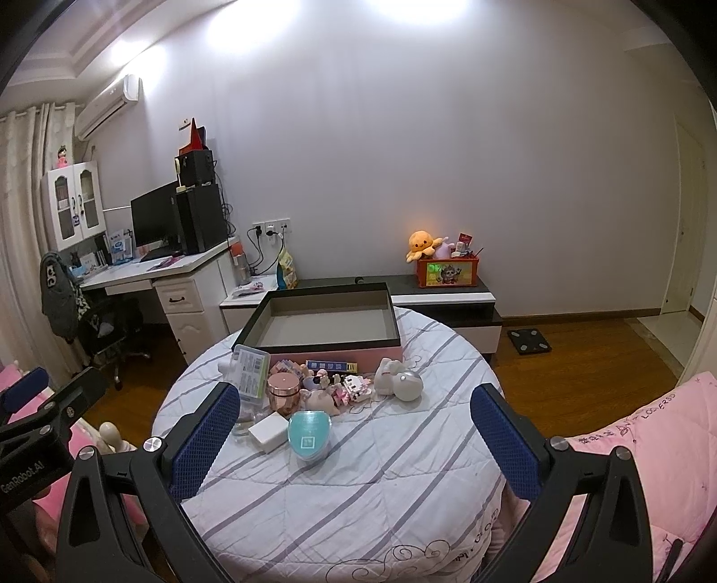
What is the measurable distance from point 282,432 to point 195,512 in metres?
0.162

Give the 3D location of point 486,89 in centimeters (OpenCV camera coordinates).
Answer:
(77.7, -127.1, 109.2)

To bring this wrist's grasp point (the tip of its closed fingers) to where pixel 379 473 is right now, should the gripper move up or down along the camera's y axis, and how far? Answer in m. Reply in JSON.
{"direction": "down", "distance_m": 0.152}

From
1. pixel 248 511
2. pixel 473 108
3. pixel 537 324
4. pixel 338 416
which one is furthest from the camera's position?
pixel 537 324

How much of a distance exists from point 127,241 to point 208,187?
3.597ft

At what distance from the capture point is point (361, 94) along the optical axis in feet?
3.954

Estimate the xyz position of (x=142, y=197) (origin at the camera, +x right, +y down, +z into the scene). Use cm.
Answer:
(-144.0, -75.0, 137.4)

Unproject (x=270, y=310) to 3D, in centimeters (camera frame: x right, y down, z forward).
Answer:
(-19.4, 0.7, 63.0)

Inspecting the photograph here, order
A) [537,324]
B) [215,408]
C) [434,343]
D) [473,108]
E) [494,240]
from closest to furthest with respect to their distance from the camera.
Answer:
[215,408] < [434,343] < [473,108] < [494,240] < [537,324]

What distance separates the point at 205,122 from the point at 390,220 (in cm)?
138.2

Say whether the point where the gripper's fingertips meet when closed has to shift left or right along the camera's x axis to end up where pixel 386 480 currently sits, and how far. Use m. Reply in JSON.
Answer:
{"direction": "right", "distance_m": 0.036}

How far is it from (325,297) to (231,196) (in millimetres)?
1310

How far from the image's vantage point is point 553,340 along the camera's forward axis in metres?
1.508

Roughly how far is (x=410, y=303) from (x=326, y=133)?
3.430ft

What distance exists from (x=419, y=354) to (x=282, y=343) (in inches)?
10.27

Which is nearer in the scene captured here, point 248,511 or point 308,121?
point 248,511

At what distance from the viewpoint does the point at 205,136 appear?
1.342 m

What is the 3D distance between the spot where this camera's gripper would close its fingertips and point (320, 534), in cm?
20.9

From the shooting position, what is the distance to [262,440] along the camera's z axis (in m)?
0.303

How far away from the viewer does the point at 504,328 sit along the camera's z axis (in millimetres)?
1700

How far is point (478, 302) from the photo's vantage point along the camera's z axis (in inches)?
50.21

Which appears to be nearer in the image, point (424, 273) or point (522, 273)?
point (424, 273)

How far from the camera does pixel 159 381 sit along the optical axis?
1.478 meters

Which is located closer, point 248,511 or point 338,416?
point 248,511

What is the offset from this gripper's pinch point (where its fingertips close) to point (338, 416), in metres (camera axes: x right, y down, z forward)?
(-0.022, 0.114, 0.233)

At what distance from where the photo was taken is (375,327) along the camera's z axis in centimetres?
55.8

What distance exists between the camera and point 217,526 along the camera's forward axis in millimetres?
204
